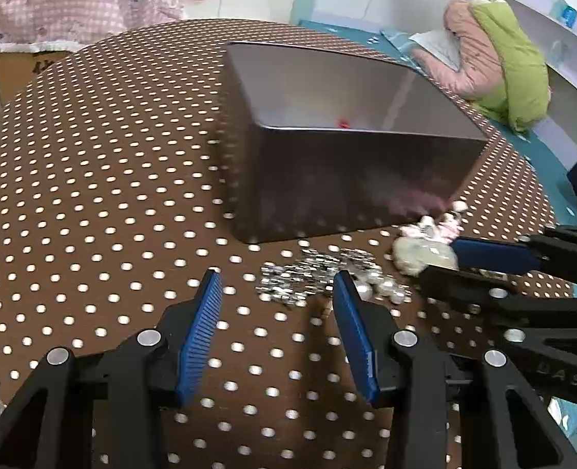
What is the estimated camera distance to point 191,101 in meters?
0.23

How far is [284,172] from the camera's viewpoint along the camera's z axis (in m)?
0.12

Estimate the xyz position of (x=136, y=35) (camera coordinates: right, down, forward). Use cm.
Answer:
(-19.3, -24.8, 30.6)

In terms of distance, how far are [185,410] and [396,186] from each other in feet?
0.47

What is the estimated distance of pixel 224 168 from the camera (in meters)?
0.18

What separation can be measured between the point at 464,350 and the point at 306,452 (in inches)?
3.88

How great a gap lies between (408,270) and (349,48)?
1.275 feet

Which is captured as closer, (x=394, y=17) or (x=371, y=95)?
(x=371, y=95)

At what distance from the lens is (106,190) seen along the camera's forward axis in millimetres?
157

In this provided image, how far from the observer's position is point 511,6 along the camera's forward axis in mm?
1079

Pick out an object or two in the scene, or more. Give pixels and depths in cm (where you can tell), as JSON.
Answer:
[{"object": "box", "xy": [343, 161], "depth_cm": 13.0}, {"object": "silver chain", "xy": [302, 274]}]

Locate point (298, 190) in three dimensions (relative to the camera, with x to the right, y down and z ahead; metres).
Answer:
(0.004, -0.019, 0.137)

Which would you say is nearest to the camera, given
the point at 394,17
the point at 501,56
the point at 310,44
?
the point at 310,44

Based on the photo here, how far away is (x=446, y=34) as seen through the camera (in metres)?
1.16

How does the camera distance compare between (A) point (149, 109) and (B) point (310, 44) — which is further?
(B) point (310, 44)

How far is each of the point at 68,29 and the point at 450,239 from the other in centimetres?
100.5

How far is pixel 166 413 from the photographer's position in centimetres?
10.0

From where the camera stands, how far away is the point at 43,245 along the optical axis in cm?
12.5
